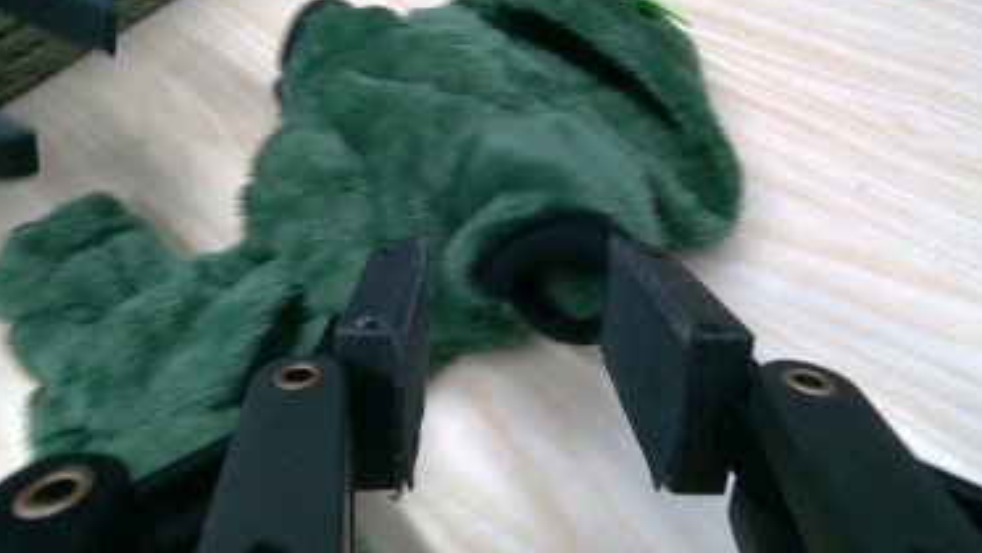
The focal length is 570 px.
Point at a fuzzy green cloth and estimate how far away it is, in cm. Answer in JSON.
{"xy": [501, 109], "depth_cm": 16.8}
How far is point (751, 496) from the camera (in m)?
0.07
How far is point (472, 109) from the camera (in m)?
0.17
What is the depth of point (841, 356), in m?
0.16
